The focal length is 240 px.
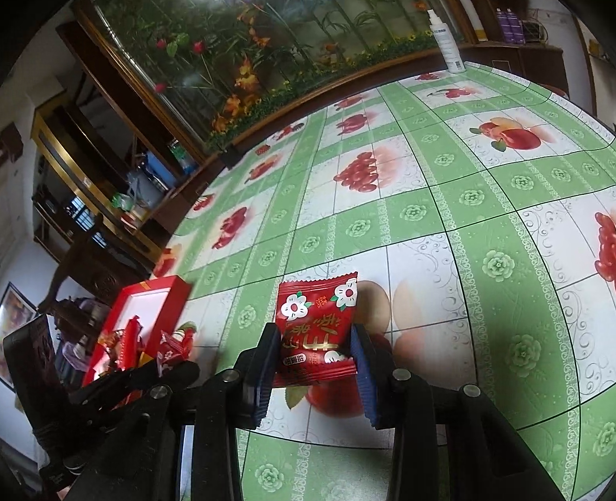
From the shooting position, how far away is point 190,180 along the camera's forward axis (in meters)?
1.411

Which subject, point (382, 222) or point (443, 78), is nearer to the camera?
point (382, 222)

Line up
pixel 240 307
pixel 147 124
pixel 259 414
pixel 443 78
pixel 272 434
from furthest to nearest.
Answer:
pixel 147 124 → pixel 443 78 → pixel 240 307 → pixel 272 434 → pixel 259 414

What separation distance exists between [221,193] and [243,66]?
0.999 metres

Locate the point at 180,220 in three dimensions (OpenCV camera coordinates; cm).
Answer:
(-91.4, -22.8, 156.9)

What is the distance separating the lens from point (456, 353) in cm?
10.0

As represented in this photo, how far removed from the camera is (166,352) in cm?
15.7

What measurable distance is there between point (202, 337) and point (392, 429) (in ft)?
0.654

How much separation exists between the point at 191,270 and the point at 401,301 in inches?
12.36

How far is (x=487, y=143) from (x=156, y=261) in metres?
2.503

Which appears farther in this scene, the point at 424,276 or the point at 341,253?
the point at 341,253

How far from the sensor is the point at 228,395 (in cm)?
6.5

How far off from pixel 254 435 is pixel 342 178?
0.266 meters

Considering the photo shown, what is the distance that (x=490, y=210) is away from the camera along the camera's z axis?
13.9cm

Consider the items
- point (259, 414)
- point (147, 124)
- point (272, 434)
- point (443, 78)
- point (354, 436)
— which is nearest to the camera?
point (259, 414)

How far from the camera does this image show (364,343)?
0.312 ft

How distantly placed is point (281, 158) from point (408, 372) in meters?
0.448

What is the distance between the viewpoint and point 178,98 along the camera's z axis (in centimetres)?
114.1

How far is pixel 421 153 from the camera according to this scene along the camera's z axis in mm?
227

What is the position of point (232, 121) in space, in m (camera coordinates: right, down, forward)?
(-0.449, -0.770, 1.250)

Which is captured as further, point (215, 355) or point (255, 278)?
point (255, 278)

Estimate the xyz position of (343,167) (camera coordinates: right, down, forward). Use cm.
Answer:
(4.3, -10.4, 28.9)

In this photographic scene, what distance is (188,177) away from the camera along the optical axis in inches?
56.76
